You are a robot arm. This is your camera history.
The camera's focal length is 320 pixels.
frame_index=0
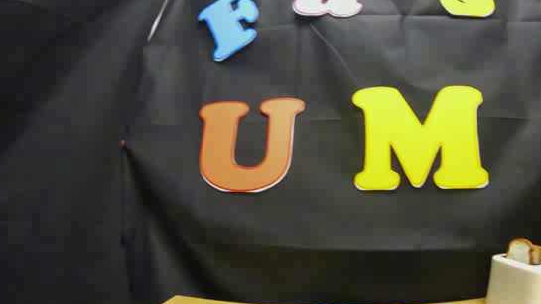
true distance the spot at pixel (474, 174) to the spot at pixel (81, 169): 102.4 cm
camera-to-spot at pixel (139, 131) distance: 90.3 cm
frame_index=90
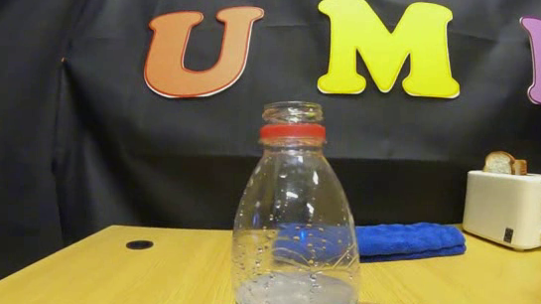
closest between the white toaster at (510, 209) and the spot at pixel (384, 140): The white toaster at (510, 209)
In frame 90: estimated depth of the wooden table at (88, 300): 29.5 cm
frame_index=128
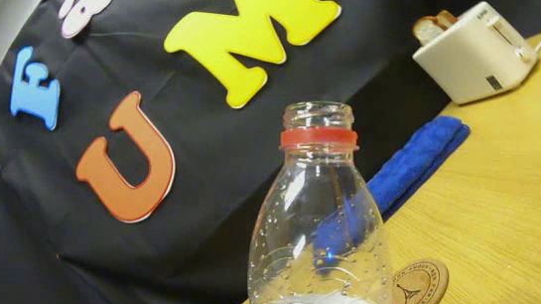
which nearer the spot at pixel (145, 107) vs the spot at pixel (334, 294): The spot at pixel (334, 294)
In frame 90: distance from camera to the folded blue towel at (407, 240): 47.5 cm
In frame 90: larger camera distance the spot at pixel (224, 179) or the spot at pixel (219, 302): The spot at pixel (224, 179)
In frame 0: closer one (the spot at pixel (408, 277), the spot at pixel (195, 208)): The spot at pixel (408, 277)
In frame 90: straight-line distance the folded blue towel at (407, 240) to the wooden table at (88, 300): 49.7 cm
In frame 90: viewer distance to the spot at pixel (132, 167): 70.6 cm
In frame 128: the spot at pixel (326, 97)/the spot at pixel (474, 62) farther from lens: The spot at pixel (326, 97)
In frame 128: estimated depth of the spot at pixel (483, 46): 40.6 cm
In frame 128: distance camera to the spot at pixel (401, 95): 63.3 cm
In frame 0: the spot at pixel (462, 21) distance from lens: 75.6 cm
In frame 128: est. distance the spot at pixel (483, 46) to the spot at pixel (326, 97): 34.0 cm
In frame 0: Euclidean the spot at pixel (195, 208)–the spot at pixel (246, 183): 16.3 cm
